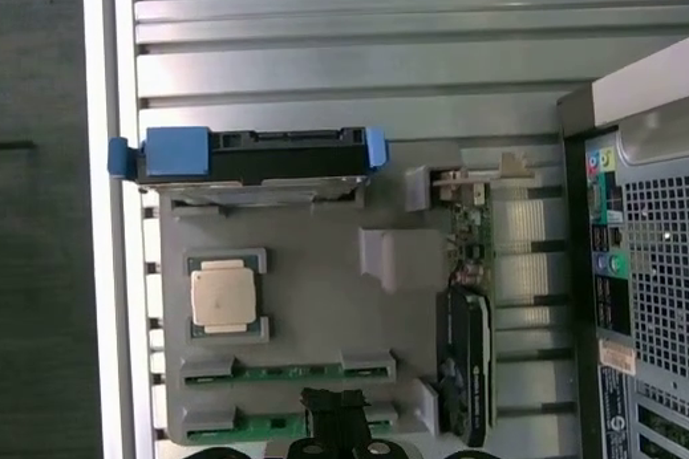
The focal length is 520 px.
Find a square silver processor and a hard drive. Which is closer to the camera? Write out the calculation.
Square silver processor: at (223, 296), depth ≈ 35.6 cm
Hard drive: at (258, 157), depth ≈ 22.3 cm
Compare the depths: 22.3 < 35.6
Closer to the camera: hard drive
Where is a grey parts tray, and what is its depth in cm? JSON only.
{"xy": [321, 301], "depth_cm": 36.9}
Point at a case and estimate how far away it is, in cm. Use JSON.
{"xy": [668, 288], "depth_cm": 29.5}
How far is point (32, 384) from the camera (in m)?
1.192
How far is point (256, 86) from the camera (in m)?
0.383
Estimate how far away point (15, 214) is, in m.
1.208
